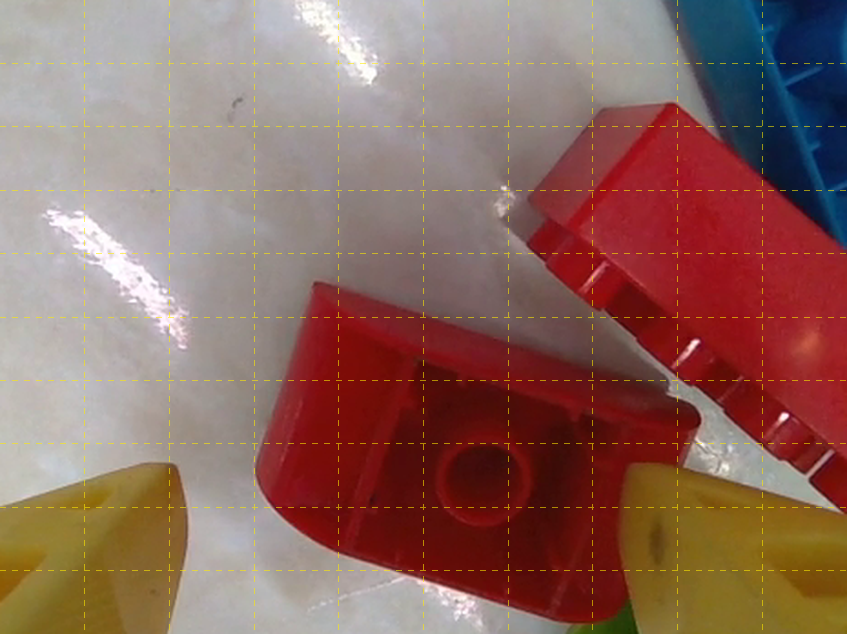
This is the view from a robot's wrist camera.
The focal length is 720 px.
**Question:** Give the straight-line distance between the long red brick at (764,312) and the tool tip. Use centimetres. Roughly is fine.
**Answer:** 5 centimeters

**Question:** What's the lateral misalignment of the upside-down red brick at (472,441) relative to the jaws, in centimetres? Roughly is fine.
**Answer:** Right by 1 centimeter

